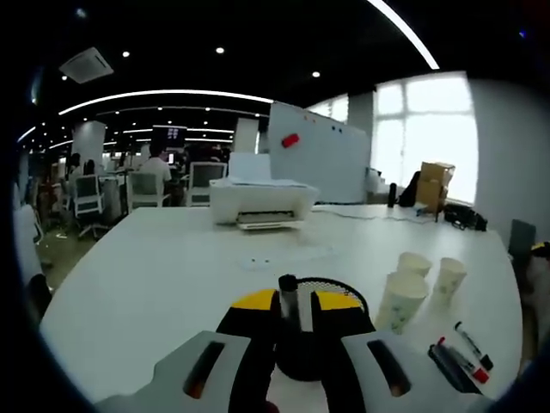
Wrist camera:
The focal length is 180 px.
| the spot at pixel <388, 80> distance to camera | 2.04 metres. |
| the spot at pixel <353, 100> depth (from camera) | 2.88 metres. |
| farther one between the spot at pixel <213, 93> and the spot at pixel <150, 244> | The spot at pixel <213, 93>. |
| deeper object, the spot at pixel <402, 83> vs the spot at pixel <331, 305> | The spot at pixel <402, 83>. |
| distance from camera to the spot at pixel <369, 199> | 2.22 metres. |
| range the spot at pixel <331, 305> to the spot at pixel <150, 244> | 0.51 metres. |
